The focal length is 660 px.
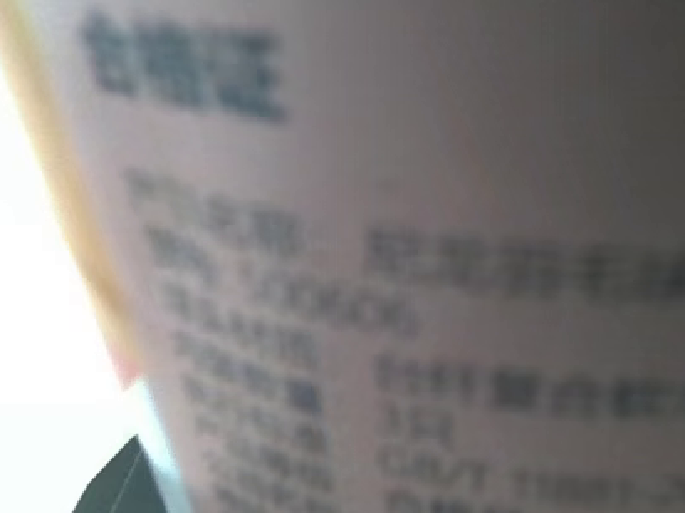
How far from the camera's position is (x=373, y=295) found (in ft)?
0.15

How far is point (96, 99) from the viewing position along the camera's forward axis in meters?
0.05

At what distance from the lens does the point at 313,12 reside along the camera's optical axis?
0.04m

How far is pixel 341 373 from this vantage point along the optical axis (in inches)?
1.93

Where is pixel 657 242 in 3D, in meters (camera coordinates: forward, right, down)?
(0.039, 0.019, -0.001)

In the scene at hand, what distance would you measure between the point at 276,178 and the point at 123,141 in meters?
0.01

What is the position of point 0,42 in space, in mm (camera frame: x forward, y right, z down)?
(53, -25, -16)

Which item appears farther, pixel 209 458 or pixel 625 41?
pixel 209 458

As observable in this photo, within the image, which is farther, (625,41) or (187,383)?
(187,383)

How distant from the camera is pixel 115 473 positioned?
0.07m

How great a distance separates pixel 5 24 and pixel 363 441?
0.132 ft

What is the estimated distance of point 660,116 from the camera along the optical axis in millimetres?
36

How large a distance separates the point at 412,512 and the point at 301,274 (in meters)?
0.02

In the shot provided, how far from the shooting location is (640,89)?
0.04 meters

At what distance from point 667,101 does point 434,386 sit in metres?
0.02

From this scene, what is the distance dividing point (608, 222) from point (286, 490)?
1.43 inches

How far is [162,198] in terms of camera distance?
1.96 inches

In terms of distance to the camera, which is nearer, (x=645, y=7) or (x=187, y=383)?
(x=645, y=7)

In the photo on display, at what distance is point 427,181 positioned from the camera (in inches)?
1.61

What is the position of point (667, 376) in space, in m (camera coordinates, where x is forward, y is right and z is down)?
(0.043, 0.022, 0.008)
